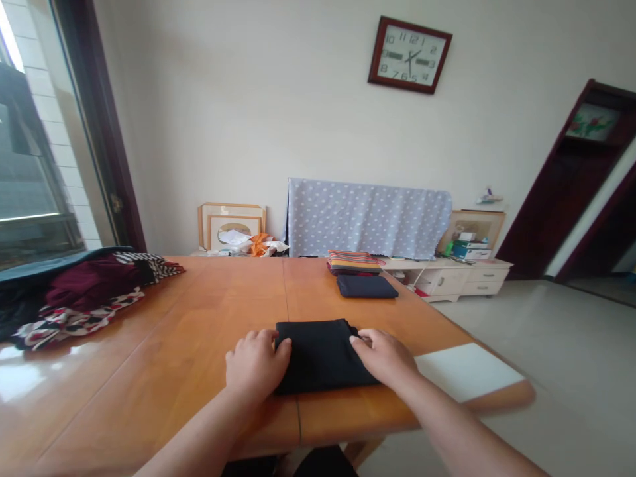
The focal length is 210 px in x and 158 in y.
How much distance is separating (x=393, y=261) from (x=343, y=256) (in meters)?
1.087

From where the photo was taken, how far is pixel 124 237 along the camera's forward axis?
134.9 cm

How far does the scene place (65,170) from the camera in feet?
3.804

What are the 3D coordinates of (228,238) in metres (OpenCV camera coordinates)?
(-0.696, 0.001, 1.622)

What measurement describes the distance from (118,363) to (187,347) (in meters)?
0.109

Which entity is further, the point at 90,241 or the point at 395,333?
the point at 90,241

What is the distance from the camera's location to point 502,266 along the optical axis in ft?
6.802

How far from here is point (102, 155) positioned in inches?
44.10

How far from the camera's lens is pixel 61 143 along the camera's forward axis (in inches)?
42.89

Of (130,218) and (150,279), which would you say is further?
(130,218)

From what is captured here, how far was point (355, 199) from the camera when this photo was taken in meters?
1.562

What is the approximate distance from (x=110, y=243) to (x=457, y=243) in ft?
9.475

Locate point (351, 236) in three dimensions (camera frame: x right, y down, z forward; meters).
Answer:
(0.257, -0.019, 1.646)

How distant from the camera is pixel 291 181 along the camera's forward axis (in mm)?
1361

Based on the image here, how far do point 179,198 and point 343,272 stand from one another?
1.417 m

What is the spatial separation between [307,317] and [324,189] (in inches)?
46.33

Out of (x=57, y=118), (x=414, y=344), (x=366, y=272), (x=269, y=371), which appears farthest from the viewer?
(x=57, y=118)

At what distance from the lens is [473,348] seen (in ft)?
1.530

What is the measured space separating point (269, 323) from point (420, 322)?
392 mm

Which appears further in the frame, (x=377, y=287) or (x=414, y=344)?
(x=377, y=287)

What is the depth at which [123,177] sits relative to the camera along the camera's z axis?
1.237 m

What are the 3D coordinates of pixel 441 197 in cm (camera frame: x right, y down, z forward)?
(98.9, -43.8, 174.0)

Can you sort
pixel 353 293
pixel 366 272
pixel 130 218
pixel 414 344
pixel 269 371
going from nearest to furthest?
pixel 269 371 → pixel 414 344 → pixel 353 293 → pixel 366 272 → pixel 130 218
